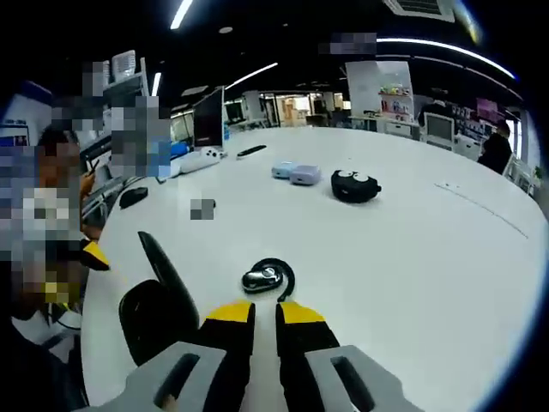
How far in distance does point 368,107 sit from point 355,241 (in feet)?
16.330

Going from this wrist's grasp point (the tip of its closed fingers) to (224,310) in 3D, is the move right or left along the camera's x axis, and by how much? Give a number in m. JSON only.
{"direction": "left", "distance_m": 0.035}

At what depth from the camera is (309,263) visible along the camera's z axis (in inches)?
6.15

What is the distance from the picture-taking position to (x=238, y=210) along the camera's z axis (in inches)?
10.25

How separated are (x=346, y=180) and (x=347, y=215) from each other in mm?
52

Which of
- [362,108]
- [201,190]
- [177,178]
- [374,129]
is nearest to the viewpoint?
[201,190]

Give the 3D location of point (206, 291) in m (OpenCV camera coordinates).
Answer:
(-0.055, 0.066, 0.145)

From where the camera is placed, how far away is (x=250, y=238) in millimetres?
202

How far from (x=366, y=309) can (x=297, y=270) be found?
0.069 metres

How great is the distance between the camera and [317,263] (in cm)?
15.5

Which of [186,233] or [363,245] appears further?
[186,233]

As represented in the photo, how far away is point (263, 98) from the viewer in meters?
4.509

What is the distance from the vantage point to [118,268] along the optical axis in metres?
0.182

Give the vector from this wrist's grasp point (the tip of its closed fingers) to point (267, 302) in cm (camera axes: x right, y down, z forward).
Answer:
(-1.2, 1.1, 0.2)

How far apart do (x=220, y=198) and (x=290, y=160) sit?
0.718ft

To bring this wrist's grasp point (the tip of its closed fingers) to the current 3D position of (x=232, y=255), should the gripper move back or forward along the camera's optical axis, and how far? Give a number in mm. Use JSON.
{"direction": "forward", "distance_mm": 54}

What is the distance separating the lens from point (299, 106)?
4654 millimetres

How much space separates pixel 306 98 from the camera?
4.531 metres

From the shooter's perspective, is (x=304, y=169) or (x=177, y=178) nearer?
(x=304, y=169)

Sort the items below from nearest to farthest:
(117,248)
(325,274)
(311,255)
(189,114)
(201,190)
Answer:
(325,274) → (311,255) → (117,248) → (201,190) → (189,114)

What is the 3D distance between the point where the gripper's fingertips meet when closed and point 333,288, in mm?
40

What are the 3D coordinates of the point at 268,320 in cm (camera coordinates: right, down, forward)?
(0.1, 7.5, 11.6)

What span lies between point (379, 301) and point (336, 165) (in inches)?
12.66

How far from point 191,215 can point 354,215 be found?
238mm

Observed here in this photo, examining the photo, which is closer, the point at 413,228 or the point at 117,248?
the point at 413,228

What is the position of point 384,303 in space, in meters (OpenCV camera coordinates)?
(0.088, 0.065, 0.105)

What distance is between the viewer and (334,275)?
140 millimetres
